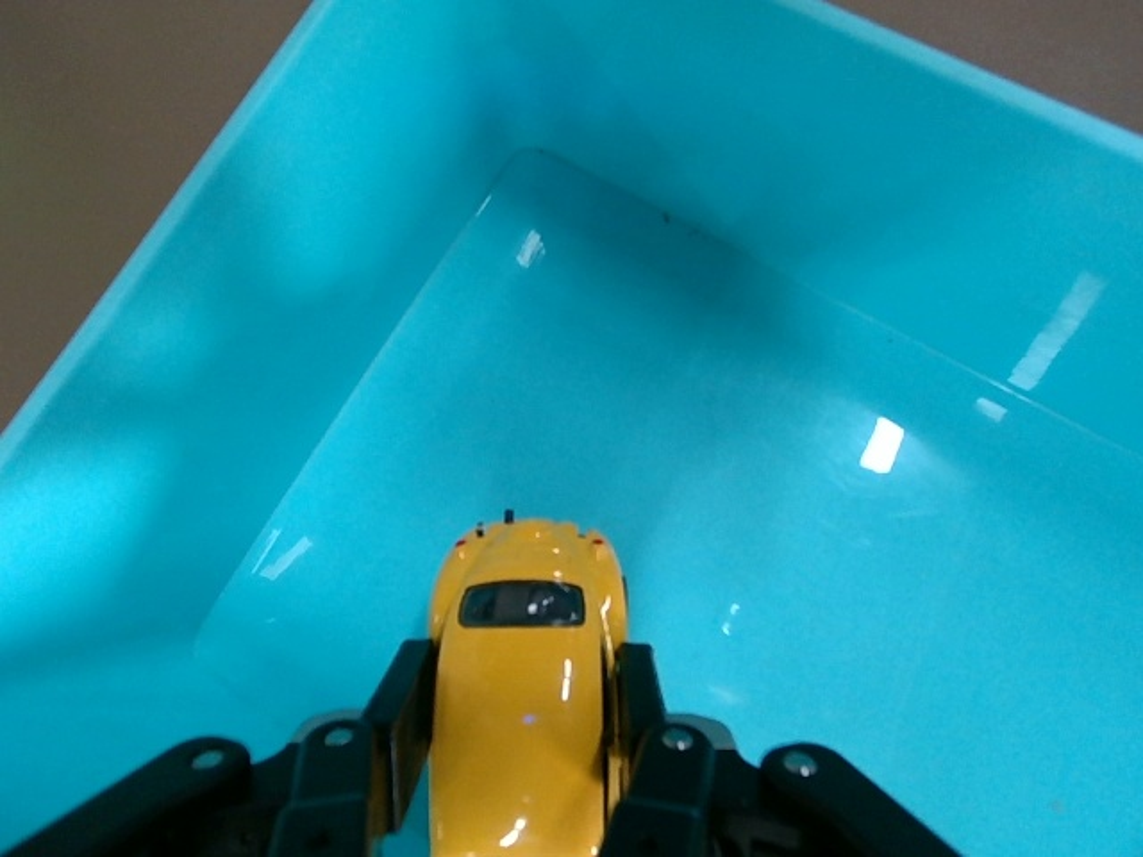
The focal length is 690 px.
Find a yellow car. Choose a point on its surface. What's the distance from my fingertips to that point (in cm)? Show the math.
Where the fingertips would meet: at (530, 682), depth ~ 16.4 cm
Yellow car: at (529, 599), depth ~ 14.4 cm
Forward = object depth - fingertip depth = 14.4 - 16.4 = -2.0 cm
Right of the fingertips ~ 0.1 cm
Down from the fingertips ~ -2.5 cm
Total distance = sqrt(forward**2 + right**2 + down**2) = sqrt((-2.0)**2 + 0.1**2 + (-2.5)**2) = 3.2 cm
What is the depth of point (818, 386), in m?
0.226
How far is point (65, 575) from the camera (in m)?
0.174
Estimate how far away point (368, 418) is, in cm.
24.3
